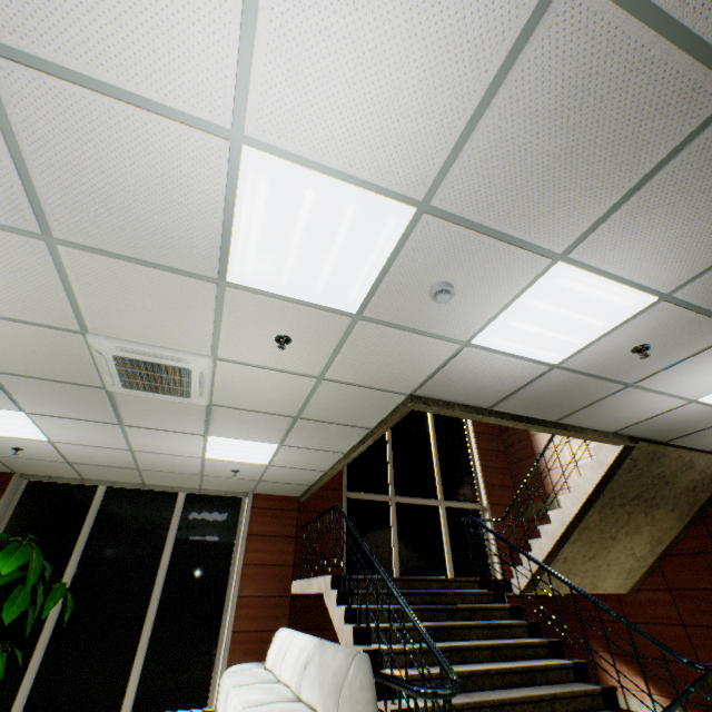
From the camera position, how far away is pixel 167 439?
4902 mm

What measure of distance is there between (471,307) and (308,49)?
6.06 feet

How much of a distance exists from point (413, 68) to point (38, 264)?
2524 mm

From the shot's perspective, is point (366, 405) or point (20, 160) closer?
point (20, 160)

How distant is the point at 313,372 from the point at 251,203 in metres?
1.79

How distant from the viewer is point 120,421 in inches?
173

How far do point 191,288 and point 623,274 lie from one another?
296cm

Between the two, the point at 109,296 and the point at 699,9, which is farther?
the point at 109,296

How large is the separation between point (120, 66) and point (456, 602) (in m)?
6.45

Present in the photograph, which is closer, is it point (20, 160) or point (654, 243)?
point (20, 160)

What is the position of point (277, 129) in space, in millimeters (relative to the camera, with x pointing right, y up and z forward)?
(-364, 1051, 1652)

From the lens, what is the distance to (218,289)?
2.53 m

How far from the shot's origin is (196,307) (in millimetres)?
2666

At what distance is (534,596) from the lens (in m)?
8.43

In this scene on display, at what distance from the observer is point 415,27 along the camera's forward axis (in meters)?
1.36

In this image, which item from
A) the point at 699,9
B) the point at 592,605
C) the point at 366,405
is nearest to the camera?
the point at 699,9

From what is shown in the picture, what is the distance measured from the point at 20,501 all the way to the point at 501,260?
329 inches

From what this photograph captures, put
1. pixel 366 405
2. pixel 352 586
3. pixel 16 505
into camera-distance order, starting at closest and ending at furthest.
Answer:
pixel 366 405 → pixel 352 586 → pixel 16 505

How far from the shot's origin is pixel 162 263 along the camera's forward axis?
2311mm

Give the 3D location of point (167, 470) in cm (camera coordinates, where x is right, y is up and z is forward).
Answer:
(-321, -194, 605)

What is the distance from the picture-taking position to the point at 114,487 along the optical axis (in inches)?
265

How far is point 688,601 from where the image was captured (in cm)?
595

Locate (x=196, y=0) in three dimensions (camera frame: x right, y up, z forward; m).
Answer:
(-0.58, 1.29, 1.29)
